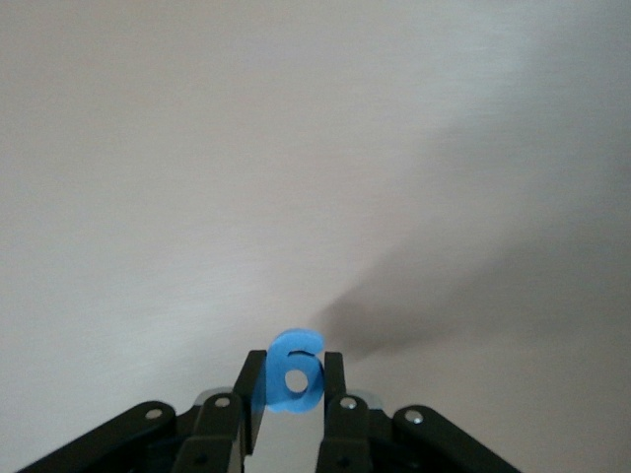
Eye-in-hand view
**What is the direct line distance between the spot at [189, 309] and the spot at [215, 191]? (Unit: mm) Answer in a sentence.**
The spot at [189, 309] and the spot at [215, 191] are 64 millimeters apart.

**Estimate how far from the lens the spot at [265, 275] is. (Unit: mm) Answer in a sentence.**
In camera coordinates, the spot at [265, 275] has a depth of 194 millimeters.

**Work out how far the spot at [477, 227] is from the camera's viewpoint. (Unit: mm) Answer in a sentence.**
Looking through the camera, the spot at [477, 227] is about 174 millimeters away.

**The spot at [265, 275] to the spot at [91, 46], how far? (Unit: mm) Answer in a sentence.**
The spot at [91, 46] lies at a distance from the spot at [265, 275] of about 156 millimeters.

